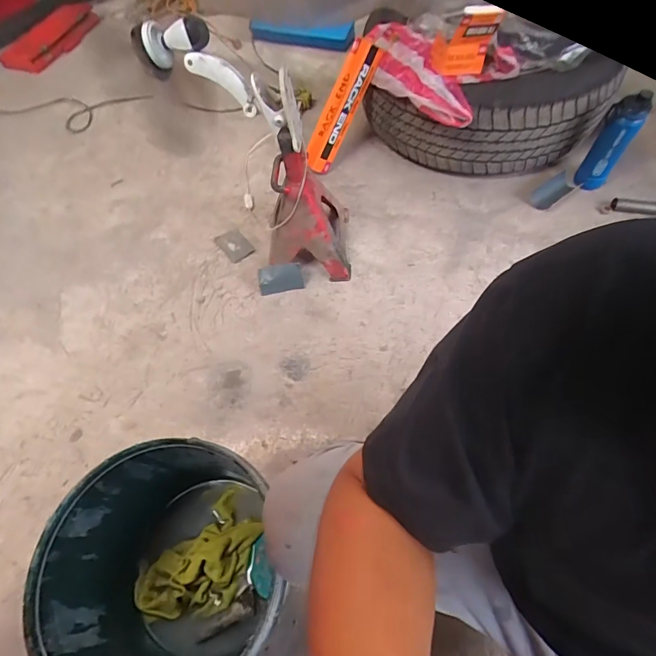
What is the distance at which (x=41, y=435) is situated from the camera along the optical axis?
0.916 metres

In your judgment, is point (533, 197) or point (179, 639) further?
point (533, 197)

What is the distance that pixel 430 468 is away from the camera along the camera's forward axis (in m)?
0.253

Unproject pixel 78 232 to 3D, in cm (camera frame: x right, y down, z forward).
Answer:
(-71.8, -27.5, 117.7)

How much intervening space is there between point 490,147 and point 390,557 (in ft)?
3.577

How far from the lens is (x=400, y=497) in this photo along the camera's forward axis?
269 millimetres

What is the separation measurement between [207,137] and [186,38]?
0.601 metres

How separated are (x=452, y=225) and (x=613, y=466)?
1.027m

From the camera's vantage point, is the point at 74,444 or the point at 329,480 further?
the point at 74,444

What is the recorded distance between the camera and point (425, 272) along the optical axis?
1064 mm

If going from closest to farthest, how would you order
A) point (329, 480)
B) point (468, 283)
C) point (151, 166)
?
point (329, 480) → point (468, 283) → point (151, 166)

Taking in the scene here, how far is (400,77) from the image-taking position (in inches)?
41.25

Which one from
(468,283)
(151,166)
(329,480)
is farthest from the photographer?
(151,166)

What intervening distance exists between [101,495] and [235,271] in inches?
25.82

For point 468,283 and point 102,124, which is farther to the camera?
point 102,124

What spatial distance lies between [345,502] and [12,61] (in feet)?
6.778

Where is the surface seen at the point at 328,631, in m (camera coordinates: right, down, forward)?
(0.000, 0.165, 0.222)

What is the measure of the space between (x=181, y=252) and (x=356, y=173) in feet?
1.867

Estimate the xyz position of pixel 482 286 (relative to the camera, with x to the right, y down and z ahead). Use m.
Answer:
(0.392, -0.106, 1.041)

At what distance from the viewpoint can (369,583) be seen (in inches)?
9.67

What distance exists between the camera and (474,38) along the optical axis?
944mm

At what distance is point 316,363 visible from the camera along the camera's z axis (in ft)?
3.159

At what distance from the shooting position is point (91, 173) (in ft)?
4.223
